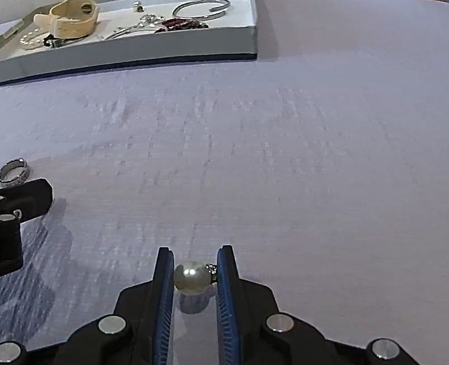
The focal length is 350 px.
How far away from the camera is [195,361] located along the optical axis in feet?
0.376

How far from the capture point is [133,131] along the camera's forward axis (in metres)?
0.210

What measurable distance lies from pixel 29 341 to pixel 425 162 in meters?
0.222

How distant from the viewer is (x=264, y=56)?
271 millimetres

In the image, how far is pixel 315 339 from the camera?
2.89 inches

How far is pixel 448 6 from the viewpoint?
1.309ft

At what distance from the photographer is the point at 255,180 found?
0.175 metres

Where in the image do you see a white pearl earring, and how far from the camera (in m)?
(191, 276), 0.120 m

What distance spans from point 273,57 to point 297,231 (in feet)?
0.563

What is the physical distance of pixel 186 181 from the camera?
6.99 inches

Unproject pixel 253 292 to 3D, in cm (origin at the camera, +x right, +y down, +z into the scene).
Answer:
(0.9, 3.2, 9.6)

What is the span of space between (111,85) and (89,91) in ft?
0.059

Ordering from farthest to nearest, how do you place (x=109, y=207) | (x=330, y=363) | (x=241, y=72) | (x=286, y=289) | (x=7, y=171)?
(x=241, y=72) > (x=7, y=171) > (x=109, y=207) > (x=286, y=289) > (x=330, y=363)

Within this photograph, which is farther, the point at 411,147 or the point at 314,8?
the point at 314,8

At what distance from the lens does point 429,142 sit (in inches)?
7.42

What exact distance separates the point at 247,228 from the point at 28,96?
0.754ft

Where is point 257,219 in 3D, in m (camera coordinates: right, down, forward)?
(0.015, 0.017, 0.159)

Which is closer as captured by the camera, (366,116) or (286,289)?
(286,289)
